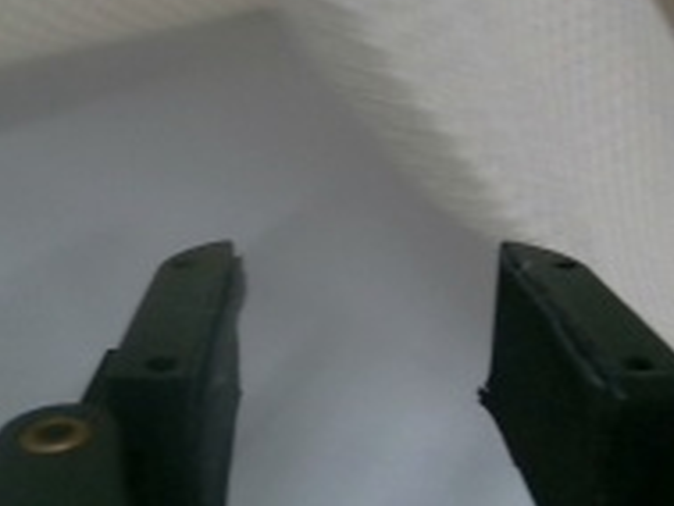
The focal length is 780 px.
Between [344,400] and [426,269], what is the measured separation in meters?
0.04

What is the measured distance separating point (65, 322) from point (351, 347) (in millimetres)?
59

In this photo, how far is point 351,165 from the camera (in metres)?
0.19

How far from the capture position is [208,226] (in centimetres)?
16.9

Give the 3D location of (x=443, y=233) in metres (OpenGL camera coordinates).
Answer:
(0.025, 0.005, -0.188)

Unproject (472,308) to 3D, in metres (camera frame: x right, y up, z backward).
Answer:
(0.031, -0.013, -0.182)

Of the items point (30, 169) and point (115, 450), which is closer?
point (115, 450)

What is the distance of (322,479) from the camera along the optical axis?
15.2 cm

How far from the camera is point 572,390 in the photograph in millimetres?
75

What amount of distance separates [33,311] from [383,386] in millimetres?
73

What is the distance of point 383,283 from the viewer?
6.92 inches

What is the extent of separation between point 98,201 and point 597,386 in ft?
0.40

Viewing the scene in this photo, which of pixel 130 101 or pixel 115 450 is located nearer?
pixel 115 450

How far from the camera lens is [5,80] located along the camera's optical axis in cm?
17.4

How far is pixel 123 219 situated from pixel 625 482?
120mm

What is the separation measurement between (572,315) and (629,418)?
0.01 meters

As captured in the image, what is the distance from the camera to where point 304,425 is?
6.11 inches

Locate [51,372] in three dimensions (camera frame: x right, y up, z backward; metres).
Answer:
(-0.054, -0.023, -0.144)

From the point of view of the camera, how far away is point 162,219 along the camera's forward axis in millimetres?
166

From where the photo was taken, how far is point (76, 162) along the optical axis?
0.17 meters

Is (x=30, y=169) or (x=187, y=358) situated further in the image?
(x=30, y=169)
